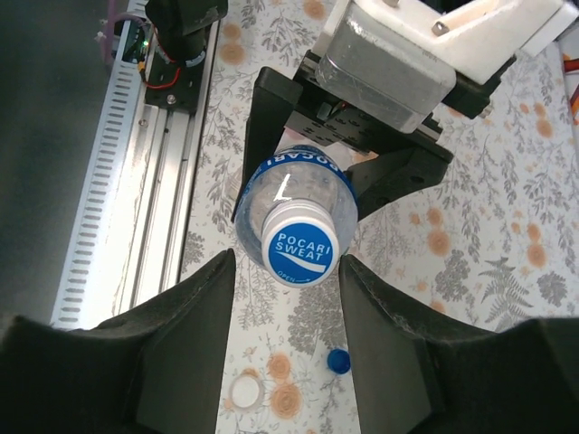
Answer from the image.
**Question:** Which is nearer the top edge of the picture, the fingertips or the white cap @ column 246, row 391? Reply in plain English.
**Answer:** The fingertips are nearer the top of the picture than the white cap @ column 246, row 391.

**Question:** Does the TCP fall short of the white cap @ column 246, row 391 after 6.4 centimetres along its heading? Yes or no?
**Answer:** no

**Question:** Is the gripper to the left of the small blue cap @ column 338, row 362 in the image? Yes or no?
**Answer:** yes

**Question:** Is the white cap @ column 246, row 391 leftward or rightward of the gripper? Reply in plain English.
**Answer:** Left for the white cap @ column 246, row 391.

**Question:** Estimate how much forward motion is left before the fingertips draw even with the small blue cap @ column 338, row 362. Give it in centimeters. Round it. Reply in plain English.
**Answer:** 7 centimetres ahead.

